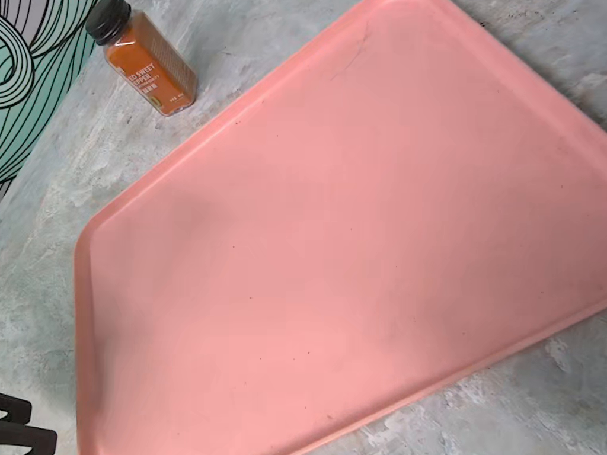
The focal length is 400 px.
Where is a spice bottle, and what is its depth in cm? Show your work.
Pixel: (146, 58)
Opposite edges: (120, 74), (163, 37)
Size in pixels = √((163 − 120)² + (74 − 37)²) = 57 px
True size ≈ 5.2 cm
Depth = focal length × true size / size in pixels = 400 × 5.2 / 57 = 36.5 cm
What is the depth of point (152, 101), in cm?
40.6
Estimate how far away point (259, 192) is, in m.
0.31
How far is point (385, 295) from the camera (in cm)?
23.7
